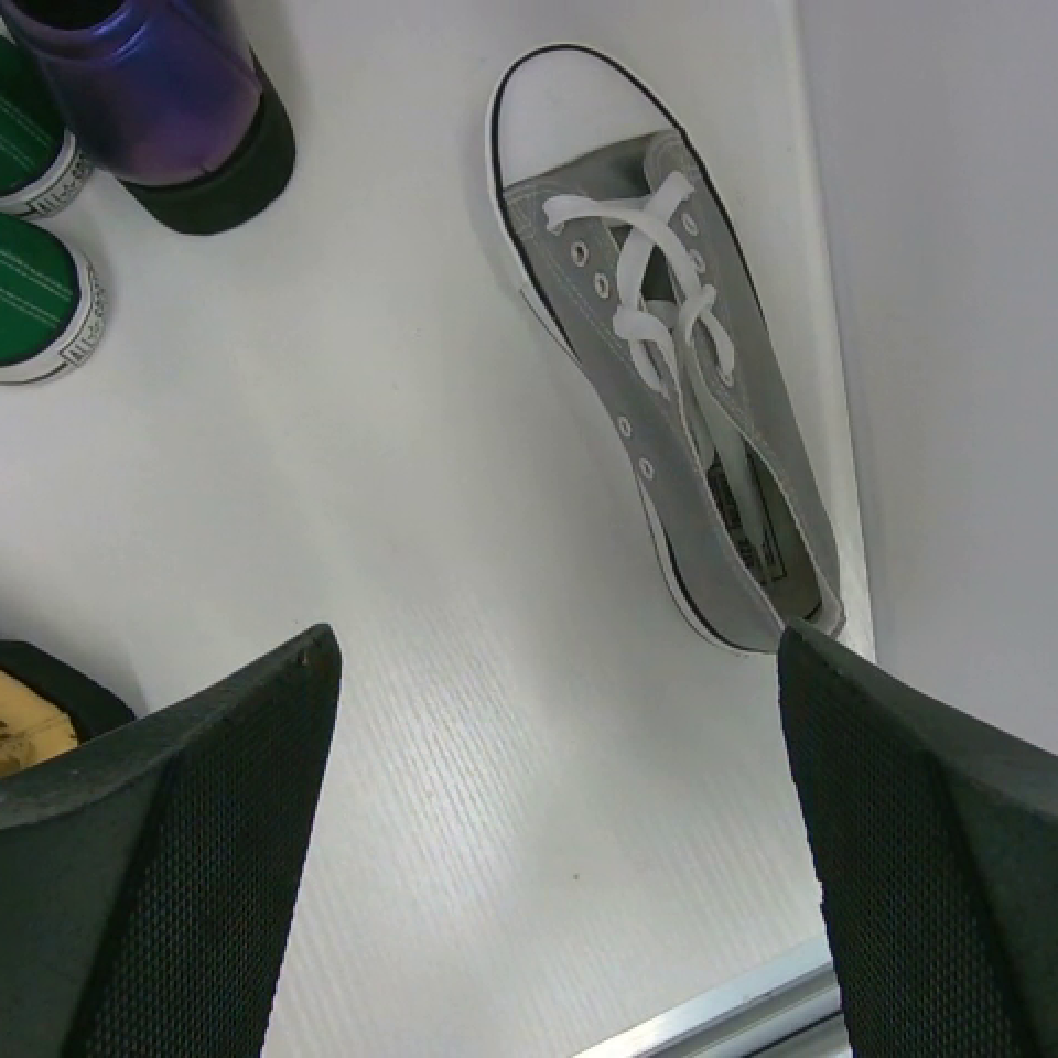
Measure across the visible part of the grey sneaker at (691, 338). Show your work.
Physical size ~ 6.6 cm
Opposite edges: (593, 383), (759, 307)
Size in the image = sqrt((759 - 593)**2 + (383 - 307)**2) = 183 px
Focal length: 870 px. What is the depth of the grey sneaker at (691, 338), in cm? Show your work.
Distance = focal length * physical size / size in the image = 870 * 6.6 / 183 = 31.4 cm
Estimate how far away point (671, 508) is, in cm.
30.6
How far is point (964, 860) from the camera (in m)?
0.078
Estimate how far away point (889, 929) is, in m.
0.097
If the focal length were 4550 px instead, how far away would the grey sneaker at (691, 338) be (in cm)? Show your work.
Distance = focal length * physical size / size in the image = 4550 * 6.6 / 183 = 164.1 cm
